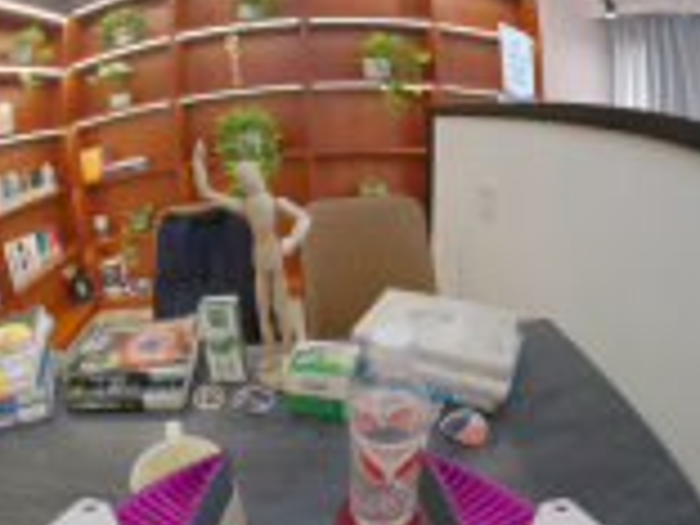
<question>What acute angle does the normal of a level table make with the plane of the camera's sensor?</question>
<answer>Approximately 21 deg</answer>
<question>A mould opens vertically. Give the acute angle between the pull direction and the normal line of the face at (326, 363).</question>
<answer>Approximately 3 deg</answer>
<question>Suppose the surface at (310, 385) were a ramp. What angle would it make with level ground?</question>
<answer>Approximately 86 deg</answer>
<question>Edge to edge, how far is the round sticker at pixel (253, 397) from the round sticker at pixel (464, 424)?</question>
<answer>Approximately 0.236 m</answer>
